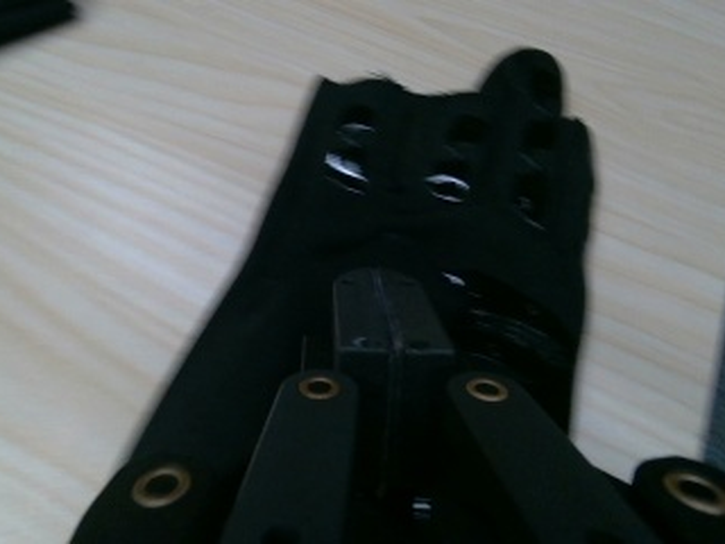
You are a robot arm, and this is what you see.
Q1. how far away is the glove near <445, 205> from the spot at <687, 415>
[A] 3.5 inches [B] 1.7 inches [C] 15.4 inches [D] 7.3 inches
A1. [A] 3.5 inches

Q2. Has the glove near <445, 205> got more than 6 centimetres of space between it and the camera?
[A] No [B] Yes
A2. [B] Yes

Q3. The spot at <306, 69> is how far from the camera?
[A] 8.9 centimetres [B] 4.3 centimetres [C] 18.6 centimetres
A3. [C] 18.6 centimetres

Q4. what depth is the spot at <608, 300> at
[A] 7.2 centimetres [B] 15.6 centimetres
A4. [B] 15.6 centimetres

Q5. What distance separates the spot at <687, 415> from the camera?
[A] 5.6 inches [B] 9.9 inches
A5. [A] 5.6 inches

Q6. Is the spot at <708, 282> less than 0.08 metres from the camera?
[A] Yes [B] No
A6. [B] No

